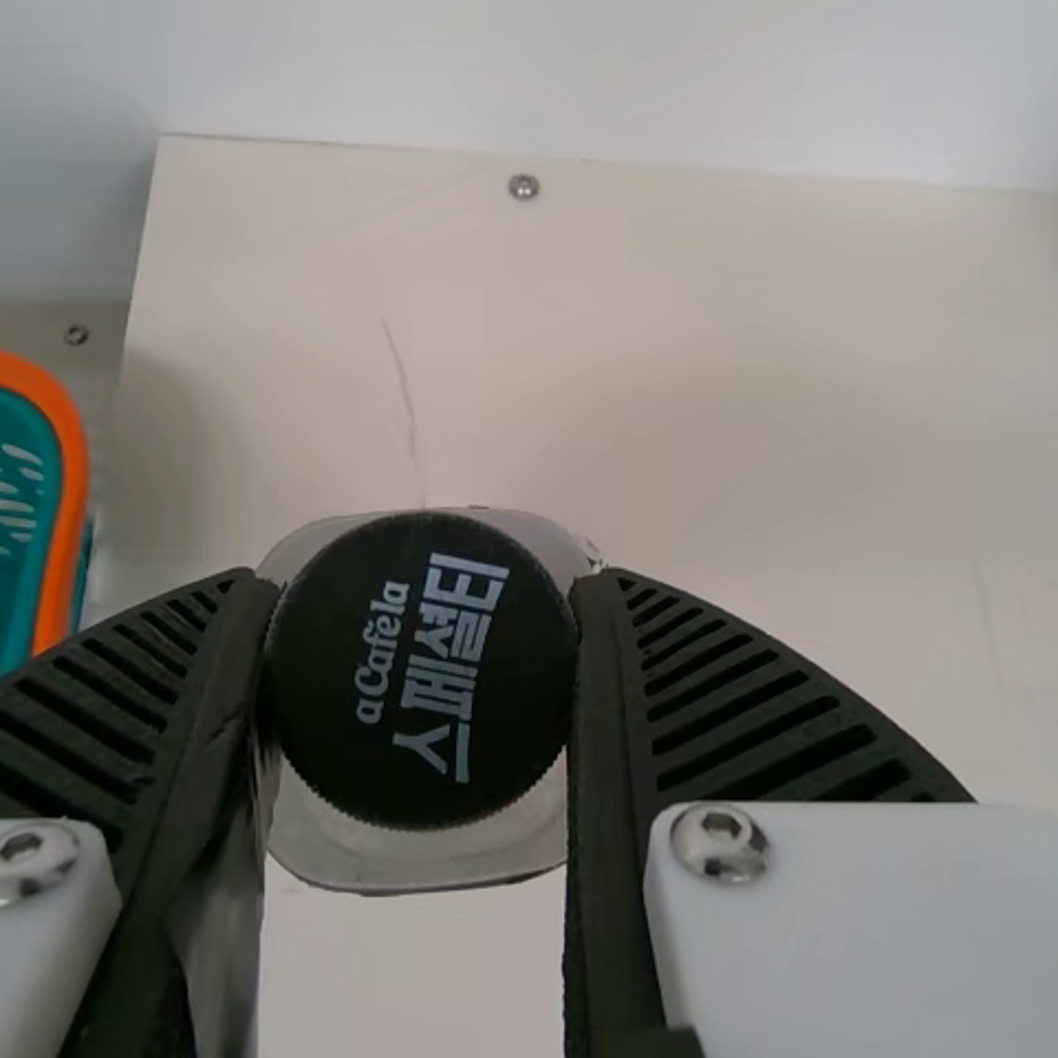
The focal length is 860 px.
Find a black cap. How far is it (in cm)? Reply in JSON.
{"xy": [424, 638], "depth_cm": 10.3}
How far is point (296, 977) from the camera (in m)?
0.29
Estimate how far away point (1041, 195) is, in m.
0.44
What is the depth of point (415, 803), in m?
0.10
